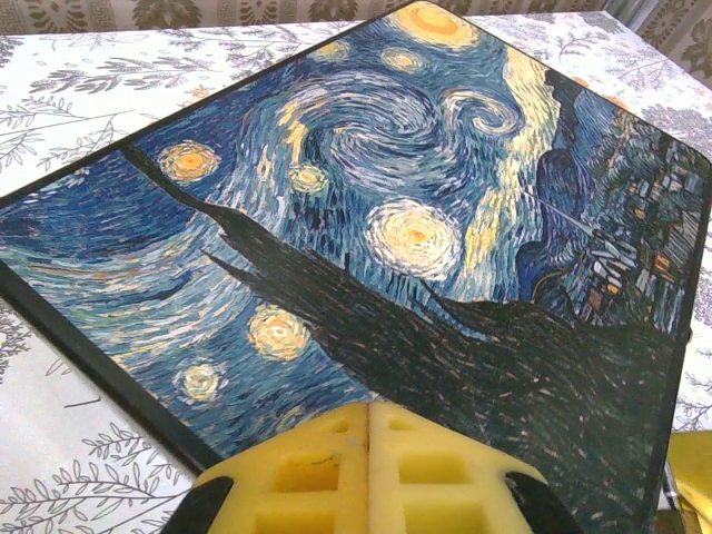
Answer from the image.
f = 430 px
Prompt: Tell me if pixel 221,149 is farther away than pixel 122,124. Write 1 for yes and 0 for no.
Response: 0

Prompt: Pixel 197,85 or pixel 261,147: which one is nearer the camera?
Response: Pixel 261,147 is in front.

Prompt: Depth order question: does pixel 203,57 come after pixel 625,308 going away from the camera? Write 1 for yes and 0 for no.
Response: 1

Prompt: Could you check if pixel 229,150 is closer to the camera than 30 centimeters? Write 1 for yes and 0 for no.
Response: 1

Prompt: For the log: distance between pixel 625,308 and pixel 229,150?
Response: Estimated: 14.2 centimeters.

